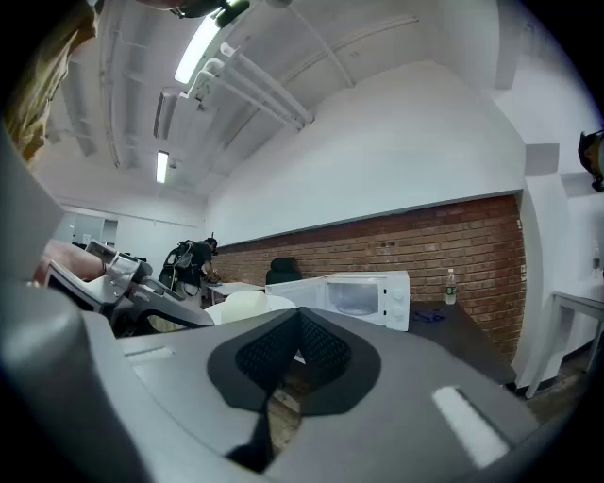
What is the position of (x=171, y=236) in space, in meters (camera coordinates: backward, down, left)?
(-3.277, -0.086, 3.791)

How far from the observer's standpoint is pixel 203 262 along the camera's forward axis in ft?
5.244

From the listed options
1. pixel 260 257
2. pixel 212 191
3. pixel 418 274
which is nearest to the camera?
pixel 418 274

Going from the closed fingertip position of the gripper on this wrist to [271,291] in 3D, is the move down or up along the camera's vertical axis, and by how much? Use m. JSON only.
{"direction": "down", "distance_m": 0.159}

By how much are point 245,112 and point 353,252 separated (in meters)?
2.509

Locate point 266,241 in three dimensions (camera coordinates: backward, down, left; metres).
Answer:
(-2.019, 0.039, 0.514)

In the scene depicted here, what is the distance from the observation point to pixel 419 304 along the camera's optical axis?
2.521 ft

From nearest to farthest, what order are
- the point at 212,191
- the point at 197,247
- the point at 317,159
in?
1. the point at 317,159
2. the point at 197,247
3. the point at 212,191

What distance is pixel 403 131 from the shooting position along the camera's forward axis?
855 mm

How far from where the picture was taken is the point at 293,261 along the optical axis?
1.526 metres

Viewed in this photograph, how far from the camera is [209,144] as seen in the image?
7.271 feet

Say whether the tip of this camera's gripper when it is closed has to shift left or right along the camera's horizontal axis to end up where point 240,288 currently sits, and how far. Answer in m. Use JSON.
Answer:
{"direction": "left", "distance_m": 0.859}

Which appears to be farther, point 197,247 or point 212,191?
point 212,191

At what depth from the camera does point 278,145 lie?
6.257 feet

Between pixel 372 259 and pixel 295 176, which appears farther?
pixel 295 176

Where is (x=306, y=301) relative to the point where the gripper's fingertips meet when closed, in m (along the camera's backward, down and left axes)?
(-0.568, 0.256, -0.027)

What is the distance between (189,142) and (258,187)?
133.0 cm

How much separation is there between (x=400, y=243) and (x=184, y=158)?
414.0 centimetres

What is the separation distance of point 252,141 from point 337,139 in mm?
1751

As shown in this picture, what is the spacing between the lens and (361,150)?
1.090 metres

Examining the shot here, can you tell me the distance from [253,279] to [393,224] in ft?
6.621

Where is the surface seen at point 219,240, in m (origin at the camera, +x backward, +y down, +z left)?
(-2.979, 0.019, 1.881)

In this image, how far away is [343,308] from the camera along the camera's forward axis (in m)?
0.810

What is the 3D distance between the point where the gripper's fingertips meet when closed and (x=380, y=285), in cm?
64.9

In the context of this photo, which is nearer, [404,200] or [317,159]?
[404,200]

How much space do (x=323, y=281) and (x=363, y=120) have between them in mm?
1508

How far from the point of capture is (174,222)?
3.369m
